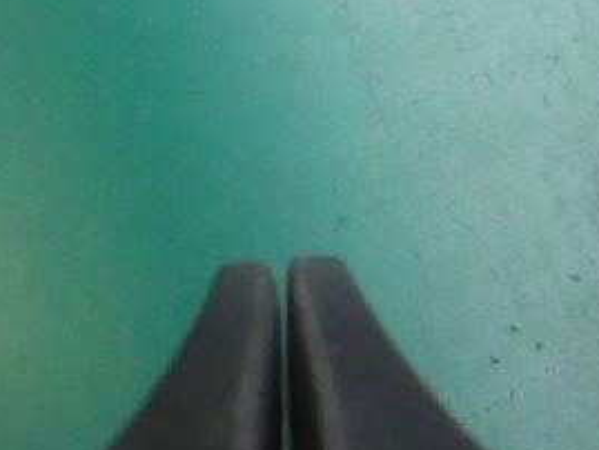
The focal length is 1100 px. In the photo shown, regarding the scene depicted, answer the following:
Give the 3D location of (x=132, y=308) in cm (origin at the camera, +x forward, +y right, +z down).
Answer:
(46.5, -6.9, 3.4)

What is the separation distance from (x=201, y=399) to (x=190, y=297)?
37.2 centimetres

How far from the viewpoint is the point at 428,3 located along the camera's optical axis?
0.490 meters

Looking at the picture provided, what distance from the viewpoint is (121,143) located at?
19.56 inches

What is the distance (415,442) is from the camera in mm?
84

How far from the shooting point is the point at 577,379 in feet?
1.356

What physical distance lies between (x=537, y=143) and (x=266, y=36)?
0.134m

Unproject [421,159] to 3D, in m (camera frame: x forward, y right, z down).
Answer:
(0.461, 0.051, -0.027)

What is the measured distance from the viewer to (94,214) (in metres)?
0.485

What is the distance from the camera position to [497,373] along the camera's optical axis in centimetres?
42.1

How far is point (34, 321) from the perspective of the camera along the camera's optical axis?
1.550ft

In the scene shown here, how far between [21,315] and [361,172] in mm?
156

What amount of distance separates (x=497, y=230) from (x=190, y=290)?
12.7 centimetres

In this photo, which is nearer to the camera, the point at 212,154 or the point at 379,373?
the point at 379,373

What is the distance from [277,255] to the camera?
0.458 meters

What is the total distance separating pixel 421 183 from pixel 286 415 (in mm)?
354

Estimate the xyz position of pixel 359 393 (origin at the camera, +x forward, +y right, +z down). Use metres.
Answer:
(0.091, 0.005, 0.013)

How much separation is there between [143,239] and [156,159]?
3.8cm

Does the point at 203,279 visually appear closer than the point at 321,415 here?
No

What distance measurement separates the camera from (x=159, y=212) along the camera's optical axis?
479 millimetres
